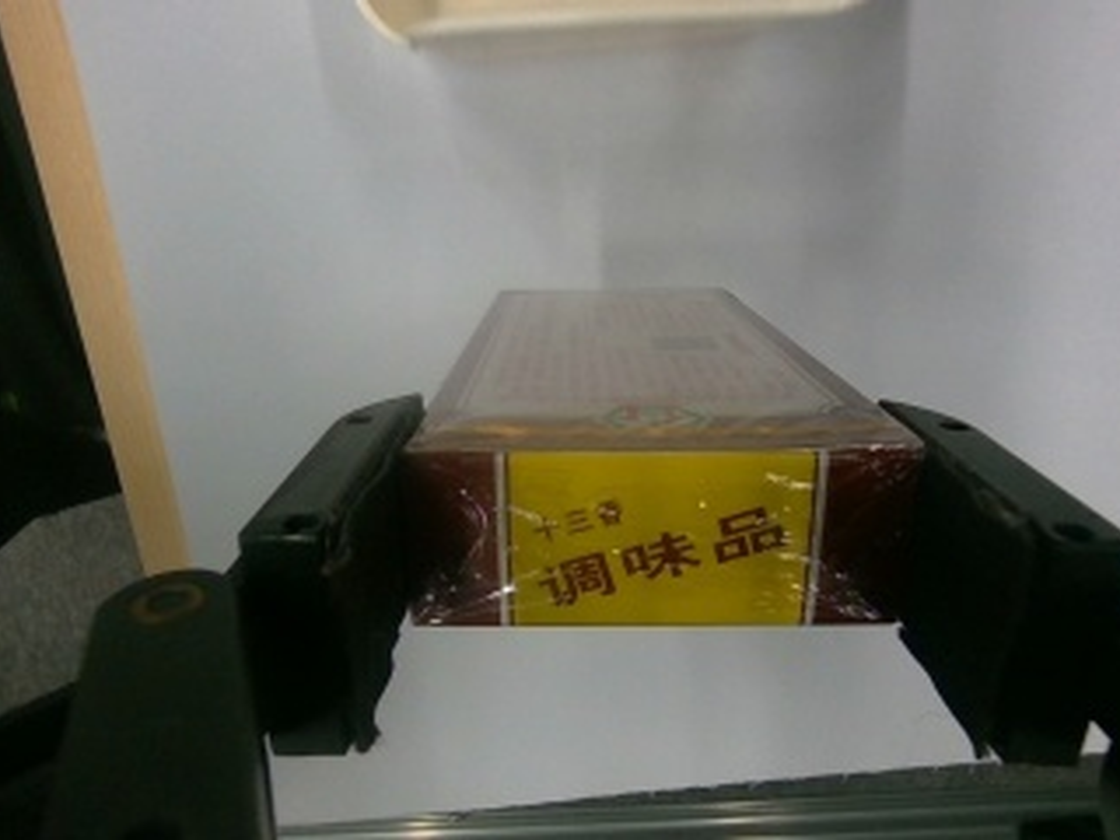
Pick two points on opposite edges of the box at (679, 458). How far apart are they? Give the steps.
Physical size ≈ 5.1 cm
Edge pixels: (407, 458), (922, 458)
Size in the image = 922 − 407 = 515 px
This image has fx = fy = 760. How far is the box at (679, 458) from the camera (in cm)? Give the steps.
Depth = focal length × physical size / size in the image = 760 × 5.1 / 515 = 7.5 cm
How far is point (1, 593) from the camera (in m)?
1.080
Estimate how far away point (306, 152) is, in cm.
27.1
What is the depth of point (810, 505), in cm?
7.3
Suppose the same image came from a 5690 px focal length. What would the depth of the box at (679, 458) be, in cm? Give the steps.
Depth = focal length × physical size / size in the image = 5690 × 5.1 / 515 = 56.3 cm
